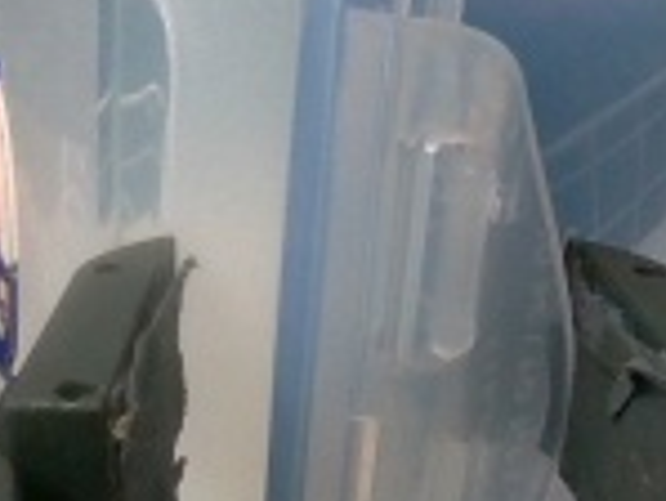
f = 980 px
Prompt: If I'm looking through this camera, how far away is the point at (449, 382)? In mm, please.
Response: About 93 millimetres

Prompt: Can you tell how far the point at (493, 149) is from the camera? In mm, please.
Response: About 89 millimetres

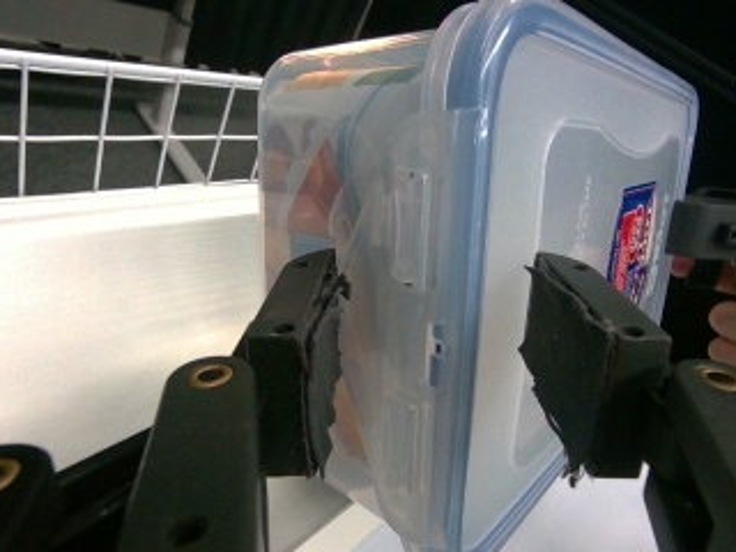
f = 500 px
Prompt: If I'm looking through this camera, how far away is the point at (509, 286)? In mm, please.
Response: About 114 millimetres

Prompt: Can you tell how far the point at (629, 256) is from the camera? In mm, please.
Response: About 208 millimetres

